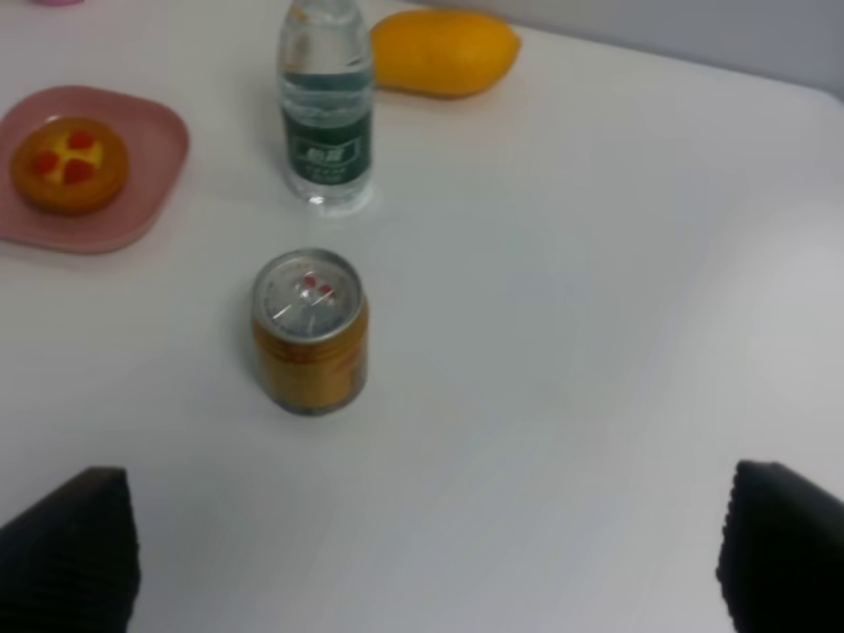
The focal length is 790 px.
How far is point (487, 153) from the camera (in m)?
0.606
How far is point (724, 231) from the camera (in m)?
0.582
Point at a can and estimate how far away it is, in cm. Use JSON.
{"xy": [309, 300], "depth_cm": 42.6}
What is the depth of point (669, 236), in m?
0.576
